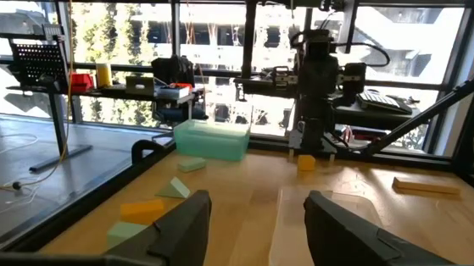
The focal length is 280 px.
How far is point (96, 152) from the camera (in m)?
3.399
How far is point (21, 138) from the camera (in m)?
3.690
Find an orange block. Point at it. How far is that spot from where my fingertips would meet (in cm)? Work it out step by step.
Where the fingertips would meet: pixel (256, 203), depth ≈ 11.0 cm
Orange block: pixel (141, 213), depth ≈ 40.9 cm
Ahead = object depth - fingertip depth = 40.9 - 11.0 = 29.9 cm
Right of the fingertips ≈ -14.5 cm
Down from the fingertips ≈ 6.7 cm
Total distance = sqrt(ahead^2 + right^2 + down^2) = sqrt(29.9^2 + (-14.5)^2 + 6.7^2) = 33.9 cm
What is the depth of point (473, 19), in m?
2.678
